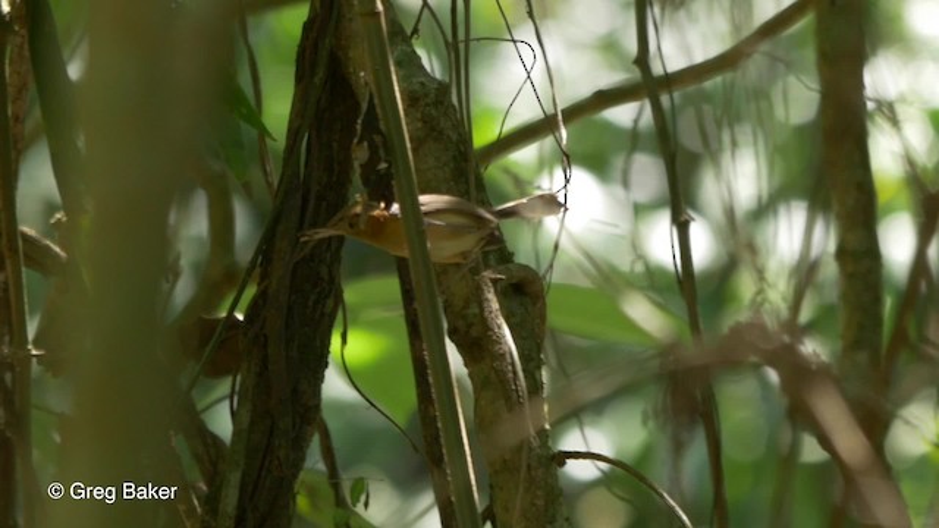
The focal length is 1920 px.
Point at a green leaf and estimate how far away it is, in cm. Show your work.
Position in the image: (593, 316)
Edge pixels: (547, 298), (656, 342)
Apparent size = √((656 − 547)² + (342 − 298)²) = 118 px
True size ≈ 8.2 cm
Depth = focal length × true size ÷ apparent size = 1920 × 8.2 ÷ 118 = 133.4 cm
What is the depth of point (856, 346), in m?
1.19
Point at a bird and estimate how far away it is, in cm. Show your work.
Position in the image: (439, 225)
Edge pixels: (301, 233), (562, 210)
Apparent size = √((562 − 301)² + (233 − 210)²) = 262 px
True size ≈ 13.6 cm
Depth = focal length × true size ÷ apparent size = 1920 × 13.6 ÷ 262 = 99.7 cm
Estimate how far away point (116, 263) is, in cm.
69.9
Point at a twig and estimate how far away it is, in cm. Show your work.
Position in the image: (332, 465)
Edge pixels: (320, 415), (342, 509)
Apparent size = √((342 − 320)² + (509 − 415)²) = 97 px
True size ≈ 6.6 cm
Depth = focal length × true size ÷ apparent size = 1920 × 6.6 ÷ 97 = 130.6 cm
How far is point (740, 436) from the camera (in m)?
1.93
